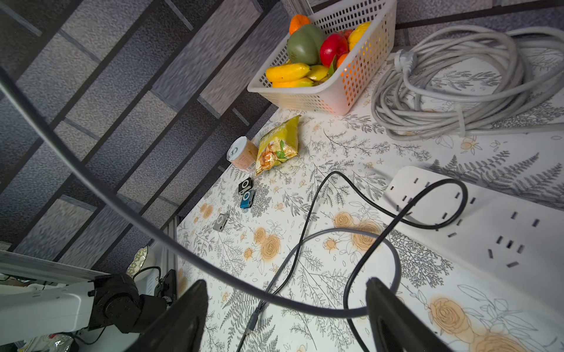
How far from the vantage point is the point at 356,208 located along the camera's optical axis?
0.300 meters

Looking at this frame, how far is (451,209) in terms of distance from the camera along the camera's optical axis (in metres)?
0.207

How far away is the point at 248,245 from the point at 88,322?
0.290m

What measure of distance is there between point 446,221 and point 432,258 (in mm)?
45

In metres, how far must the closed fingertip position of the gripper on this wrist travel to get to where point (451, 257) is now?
0.187

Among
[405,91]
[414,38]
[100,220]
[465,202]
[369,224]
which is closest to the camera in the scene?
[465,202]

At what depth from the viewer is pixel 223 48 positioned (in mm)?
554

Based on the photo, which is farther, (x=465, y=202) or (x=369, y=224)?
(x=369, y=224)

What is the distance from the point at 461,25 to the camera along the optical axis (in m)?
0.319

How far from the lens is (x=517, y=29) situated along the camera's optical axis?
281mm

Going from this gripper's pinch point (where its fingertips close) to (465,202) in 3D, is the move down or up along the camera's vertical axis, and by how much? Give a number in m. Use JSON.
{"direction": "up", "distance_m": 0.027}

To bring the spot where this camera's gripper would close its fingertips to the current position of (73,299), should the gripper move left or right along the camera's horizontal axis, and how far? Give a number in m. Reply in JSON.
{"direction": "left", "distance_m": 0.348}

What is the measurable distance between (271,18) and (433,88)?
1.588 ft

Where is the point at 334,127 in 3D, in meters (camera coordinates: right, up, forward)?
(0.108, 0.100, 0.425)

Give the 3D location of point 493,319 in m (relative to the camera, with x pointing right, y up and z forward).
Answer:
(0.180, -0.115, 0.169)

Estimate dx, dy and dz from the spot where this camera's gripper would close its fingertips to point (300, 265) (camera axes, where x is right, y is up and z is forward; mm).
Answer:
(24, -78, 213)

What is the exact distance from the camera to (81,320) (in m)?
0.330

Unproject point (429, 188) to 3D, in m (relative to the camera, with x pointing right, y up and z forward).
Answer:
(0.157, -0.011, 0.214)

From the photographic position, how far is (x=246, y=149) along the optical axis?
0.495 metres

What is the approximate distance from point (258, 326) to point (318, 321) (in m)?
0.103

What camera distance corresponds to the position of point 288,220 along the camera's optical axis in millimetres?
370

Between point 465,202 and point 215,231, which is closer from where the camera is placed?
point 465,202

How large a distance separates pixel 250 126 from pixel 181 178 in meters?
0.277

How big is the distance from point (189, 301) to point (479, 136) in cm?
34.7

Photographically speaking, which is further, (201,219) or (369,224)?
(201,219)

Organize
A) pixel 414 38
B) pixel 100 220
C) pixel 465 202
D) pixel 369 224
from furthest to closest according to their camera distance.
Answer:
pixel 100 220, pixel 414 38, pixel 369 224, pixel 465 202

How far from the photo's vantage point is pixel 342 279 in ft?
0.859
